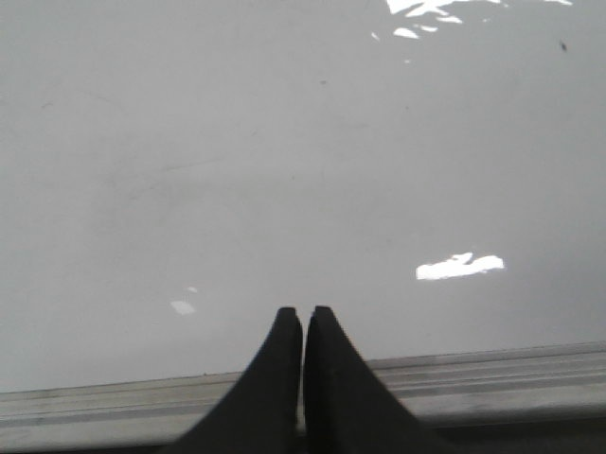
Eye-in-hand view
1. what is distance of the whiteboard at 285,170 to the camera
About 16.8 centimetres
2. Any idea how far the whiteboard at 285,170 is from the spot at 179,15?
About 7.2 centimetres
3. depth from camera for the spot at 179,15
About 17.6 centimetres
4. camera to the spot at 25,160 longer than camera to the spot at 572,423?
Yes
5. Checking: how far is the spot at 548,113 from my camera right now?
About 15.4 centimetres
6. How far is the spot at 136,156 located from the spot at 572,423?
About 17.3 centimetres
7. What's the depth to the spot at 38,284?
About 18.1 centimetres
